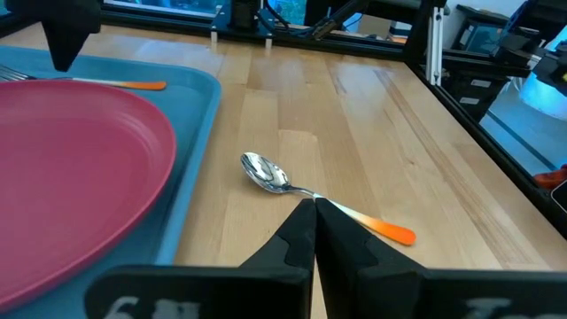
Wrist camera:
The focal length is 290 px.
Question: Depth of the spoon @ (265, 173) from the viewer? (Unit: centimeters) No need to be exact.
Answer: 27 cm

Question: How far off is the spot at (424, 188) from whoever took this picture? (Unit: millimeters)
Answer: 306 mm

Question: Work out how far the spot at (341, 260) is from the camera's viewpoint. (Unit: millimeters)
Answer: 70 mm

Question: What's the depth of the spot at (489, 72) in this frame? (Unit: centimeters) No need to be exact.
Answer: 63 cm

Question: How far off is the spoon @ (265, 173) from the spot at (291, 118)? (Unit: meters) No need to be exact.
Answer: 0.13 m

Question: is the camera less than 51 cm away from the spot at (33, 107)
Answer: yep

